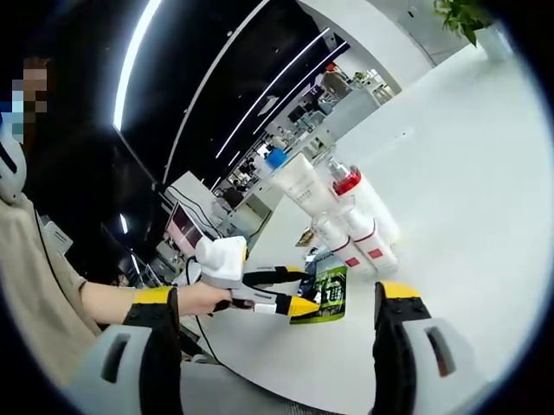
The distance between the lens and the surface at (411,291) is 0.08 metres.
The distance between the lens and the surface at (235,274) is 0.24 metres.
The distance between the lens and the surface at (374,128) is 0.64 metres.
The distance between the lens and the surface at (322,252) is 0.35 metres.
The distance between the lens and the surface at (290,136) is 5.02 metres.
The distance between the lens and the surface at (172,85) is 1.79 metres.
